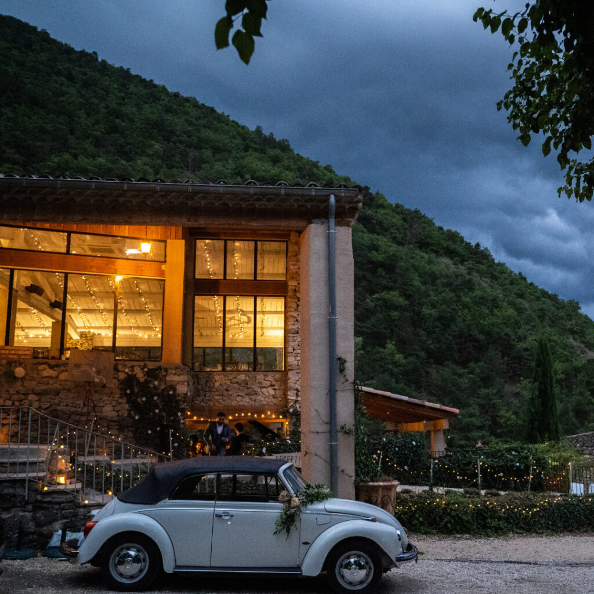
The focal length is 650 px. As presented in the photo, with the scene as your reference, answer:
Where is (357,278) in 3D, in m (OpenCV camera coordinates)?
(4.27, -1.34, 46.53)

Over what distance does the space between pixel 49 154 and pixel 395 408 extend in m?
19.2

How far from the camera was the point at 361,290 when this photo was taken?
46.2 meters

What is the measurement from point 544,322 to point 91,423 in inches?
1682

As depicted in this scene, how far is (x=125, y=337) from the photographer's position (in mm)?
16891

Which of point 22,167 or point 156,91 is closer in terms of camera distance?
point 22,167

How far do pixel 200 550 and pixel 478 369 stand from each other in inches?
1535

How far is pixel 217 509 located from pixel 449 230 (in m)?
55.1

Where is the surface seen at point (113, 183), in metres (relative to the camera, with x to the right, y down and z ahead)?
(-2.71, -1.68, 9.67)

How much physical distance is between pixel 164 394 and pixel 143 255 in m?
3.70

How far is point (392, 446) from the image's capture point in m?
18.3

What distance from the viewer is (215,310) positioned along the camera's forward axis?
61.6 ft

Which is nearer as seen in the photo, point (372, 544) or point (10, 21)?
point (372, 544)

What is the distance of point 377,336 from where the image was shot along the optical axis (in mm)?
44062

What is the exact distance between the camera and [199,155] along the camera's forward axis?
35.7 meters

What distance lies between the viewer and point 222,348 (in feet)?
61.1

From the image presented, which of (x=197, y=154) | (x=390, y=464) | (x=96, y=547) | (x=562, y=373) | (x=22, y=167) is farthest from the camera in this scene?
(x=562, y=373)

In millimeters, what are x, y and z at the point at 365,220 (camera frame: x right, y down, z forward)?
(5531, -6237, 53094)

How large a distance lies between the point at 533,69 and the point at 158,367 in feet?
40.6

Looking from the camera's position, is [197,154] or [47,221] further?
[197,154]

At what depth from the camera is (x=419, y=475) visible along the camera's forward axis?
18094mm

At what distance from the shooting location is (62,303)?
16.2 meters

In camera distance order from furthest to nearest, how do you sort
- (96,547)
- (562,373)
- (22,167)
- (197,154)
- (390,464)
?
(562,373) > (197,154) > (22,167) > (390,464) > (96,547)
